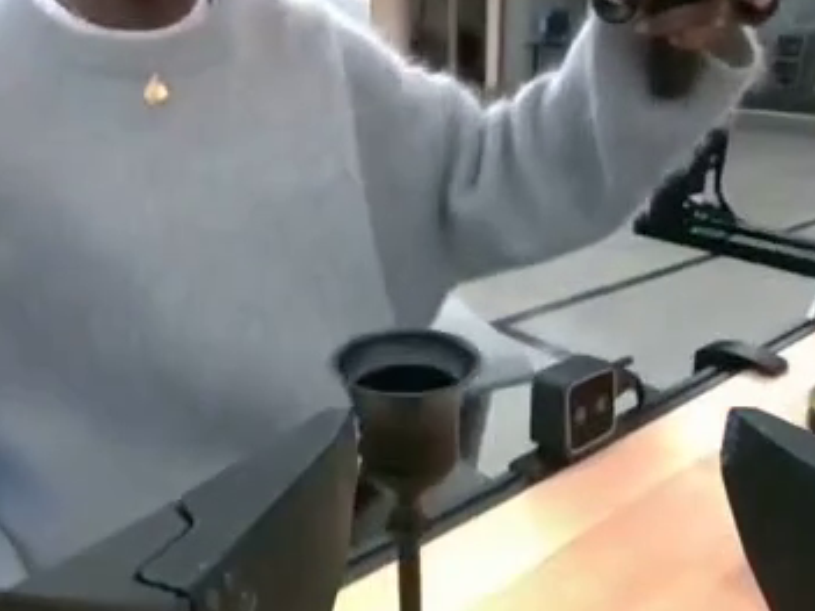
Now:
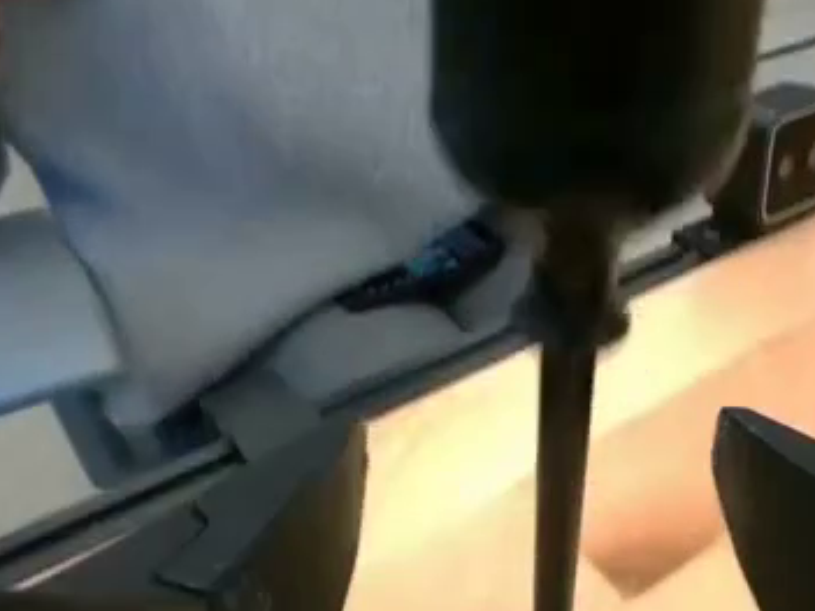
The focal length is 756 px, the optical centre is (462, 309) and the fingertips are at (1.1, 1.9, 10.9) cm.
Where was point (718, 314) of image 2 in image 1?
[541, 521]
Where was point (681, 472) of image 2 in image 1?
out of view
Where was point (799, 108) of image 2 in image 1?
[584, 374]
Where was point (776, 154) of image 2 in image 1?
[572, 406]
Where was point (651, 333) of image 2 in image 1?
[490, 537]
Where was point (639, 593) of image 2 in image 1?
out of view
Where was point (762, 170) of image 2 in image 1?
[564, 418]
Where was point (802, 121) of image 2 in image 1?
[588, 383]
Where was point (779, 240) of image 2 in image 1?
[583, 465]
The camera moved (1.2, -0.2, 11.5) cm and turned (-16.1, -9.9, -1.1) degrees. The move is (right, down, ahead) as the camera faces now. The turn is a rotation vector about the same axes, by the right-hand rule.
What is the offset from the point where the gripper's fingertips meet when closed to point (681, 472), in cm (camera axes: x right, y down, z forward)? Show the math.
Same point in image 1: out of view, so can't triangulate
Depth by eye ≈ 23.2 cm
Right of the camera = (x − centre x) × depth ÷ focal length = (681 − 462) × 23.2 ÷ 756 = 6.7 cm
Down from the camera = (y − centre y) × depth ÷ focal length = (472 − 309) × 23.2 ÷ 756 = 5.0 cm
From the fingertips = (right, down, depth) − fingertips = (6.7, 5.0, 23.2) − (1.1, 1.9, 10.9) = (5.6, 3.1, 12.3) cm
Between the fingers? no
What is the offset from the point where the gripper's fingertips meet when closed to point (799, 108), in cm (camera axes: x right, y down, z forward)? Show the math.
Same point in image 1: (584, 374)
Lens distortion: small
Without the rotation = (584, 374) rotated by (16.1, 9.9, 1.1) degrees = (728, 161)
Disparity in x = 728 − 799 = -71 px
Pixels from centre = 728 − 462 = 266 px
Depth = (focal length × move right − pixels from centre × move ahead) ÷ disparity = (756 × 1.2 − 266 × 11.5) ÷ (-71) = (907.2 − 3059) ÷ (-71) = -2151.8 ÷ (-71) = 30.3 cm
Right of the camera = (x − centre x) × depth ÷ focal length = (799 − 462) × 30.3 ÷ 756 = 13.5 cm
Down from the camera = (y − centre y) × depth ÷ focal length = (108 − 309) × 30.3 ÷ 756 = -8.1 cm
From the fingertips = (right, down, depth) − fingertips = (13.5, -8.1, 30.3) − (1.1, 1.9, 10.9) = (12.4, -10.0, 19.4) cm
Between the fingers? no
